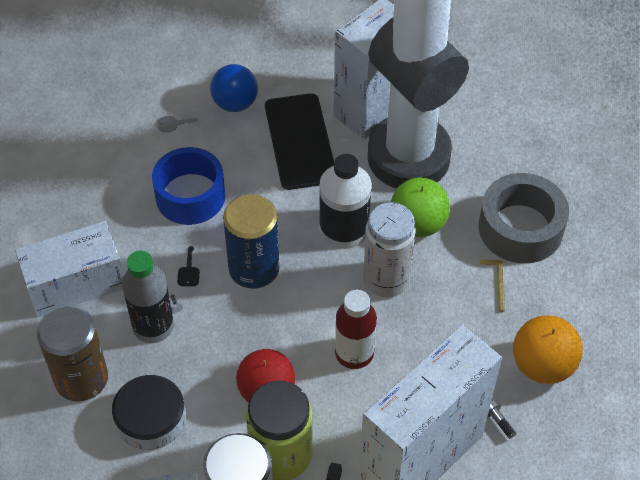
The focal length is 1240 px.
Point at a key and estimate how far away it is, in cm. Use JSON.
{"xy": [188, 272], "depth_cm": 160.3}
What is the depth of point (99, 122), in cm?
174.9
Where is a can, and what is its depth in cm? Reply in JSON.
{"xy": [149, 412], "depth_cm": 145.3}
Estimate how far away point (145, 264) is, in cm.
143.9
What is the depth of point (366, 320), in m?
1.452
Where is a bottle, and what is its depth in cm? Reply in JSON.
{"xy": [355, 330], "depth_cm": 145.4}
